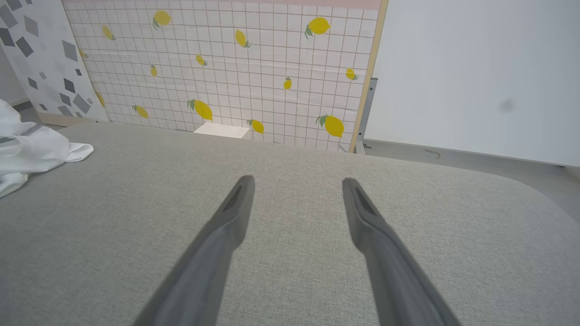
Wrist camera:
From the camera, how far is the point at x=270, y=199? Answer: The point at x=270, y=199 sits about 12.3 in away.
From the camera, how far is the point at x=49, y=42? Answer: The point at x=49, y=42 sits about 38.8 in away.
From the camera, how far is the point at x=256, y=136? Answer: The point at x=256, y=136 sits about 40.4 in away.
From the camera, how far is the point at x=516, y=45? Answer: The point at x=516, y=45 sits about 31.3 in away.
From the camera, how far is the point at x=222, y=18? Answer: The point at x=222, y=18 sits about 31.5 in away.
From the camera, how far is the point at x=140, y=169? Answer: The point at x=140, y=169 sits about 14.3 in away.
